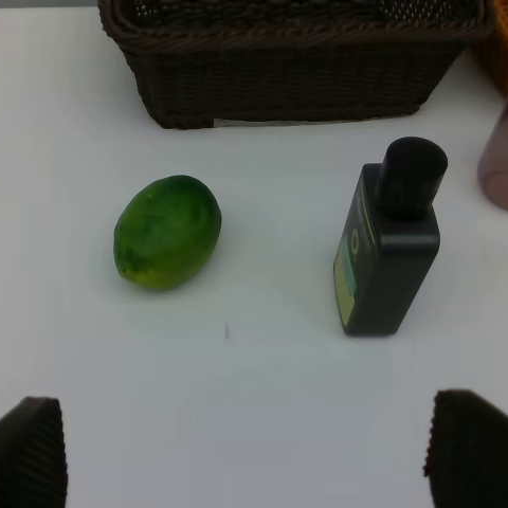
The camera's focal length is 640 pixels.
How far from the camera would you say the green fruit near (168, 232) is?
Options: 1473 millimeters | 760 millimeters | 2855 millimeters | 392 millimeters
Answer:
392 millimeters
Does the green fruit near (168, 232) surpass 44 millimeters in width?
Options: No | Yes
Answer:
Yes
